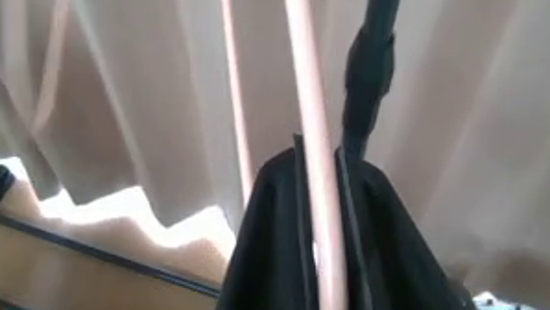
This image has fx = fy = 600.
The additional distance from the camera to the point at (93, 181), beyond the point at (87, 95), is 23.0 cm.
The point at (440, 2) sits 63.6 cm from the camera.
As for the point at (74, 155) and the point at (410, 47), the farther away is the point at (74, 155).
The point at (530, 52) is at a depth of 68.0 cm.
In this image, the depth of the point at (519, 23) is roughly 64.3 cm.
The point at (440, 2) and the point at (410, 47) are 7.6 cm apart.
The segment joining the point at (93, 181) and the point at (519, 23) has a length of 80.8 cm.
